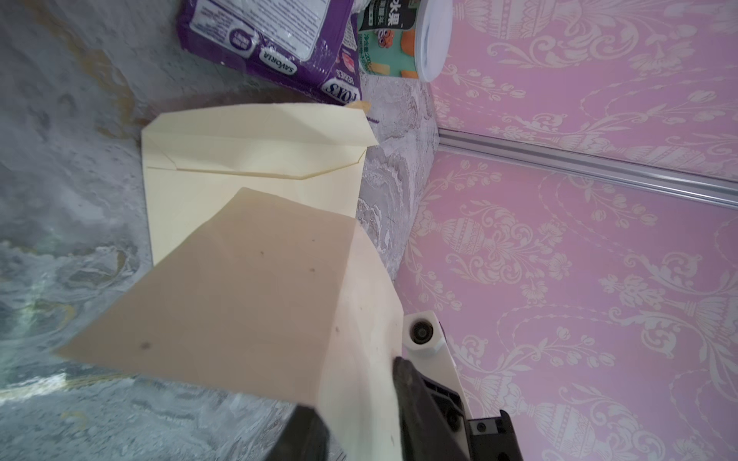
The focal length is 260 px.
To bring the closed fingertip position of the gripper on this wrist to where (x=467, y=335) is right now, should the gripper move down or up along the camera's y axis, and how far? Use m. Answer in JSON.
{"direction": "down", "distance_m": 0.180}

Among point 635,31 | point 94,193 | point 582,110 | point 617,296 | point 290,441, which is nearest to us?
point 290,441

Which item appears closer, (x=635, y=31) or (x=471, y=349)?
(x=635, y=31)

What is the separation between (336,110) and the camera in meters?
0.174

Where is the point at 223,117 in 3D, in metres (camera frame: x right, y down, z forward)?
(-0.074, -0.053, 0.134)

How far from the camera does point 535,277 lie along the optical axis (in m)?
0.551

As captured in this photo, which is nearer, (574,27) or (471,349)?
(574,27)

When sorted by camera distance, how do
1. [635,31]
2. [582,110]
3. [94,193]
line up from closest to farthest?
[94,193] → [635,31] → [582,110]

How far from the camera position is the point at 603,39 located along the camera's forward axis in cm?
29.9

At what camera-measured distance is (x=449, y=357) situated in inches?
8.70

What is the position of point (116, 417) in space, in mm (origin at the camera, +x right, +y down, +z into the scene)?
(-141, 101, 145)

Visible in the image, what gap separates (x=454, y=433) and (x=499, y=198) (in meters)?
0.537

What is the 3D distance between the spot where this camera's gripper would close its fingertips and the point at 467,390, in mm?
596

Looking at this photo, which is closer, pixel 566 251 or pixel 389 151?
pixel 389 151

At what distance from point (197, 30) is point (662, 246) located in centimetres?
74.2

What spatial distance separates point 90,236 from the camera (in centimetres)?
11.5

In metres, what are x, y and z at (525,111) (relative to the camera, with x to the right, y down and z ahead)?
(0.288, -0.195, 0.467)

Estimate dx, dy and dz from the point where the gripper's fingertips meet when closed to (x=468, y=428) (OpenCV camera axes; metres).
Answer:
(0.065, 0.069, 0.068)

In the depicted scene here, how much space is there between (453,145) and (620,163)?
12.49 inches

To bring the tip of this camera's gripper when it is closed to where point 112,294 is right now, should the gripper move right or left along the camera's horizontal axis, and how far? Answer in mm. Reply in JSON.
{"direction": "left", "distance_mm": 126}

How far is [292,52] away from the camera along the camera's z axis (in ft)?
0.490

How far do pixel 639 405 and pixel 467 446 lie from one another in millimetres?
558

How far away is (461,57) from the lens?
0.402 m

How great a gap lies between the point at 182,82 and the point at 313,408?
5.95 inches

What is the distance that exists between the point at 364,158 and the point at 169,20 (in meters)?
0.212

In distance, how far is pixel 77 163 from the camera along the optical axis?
0.346 ft

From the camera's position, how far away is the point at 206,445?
0.697 ft
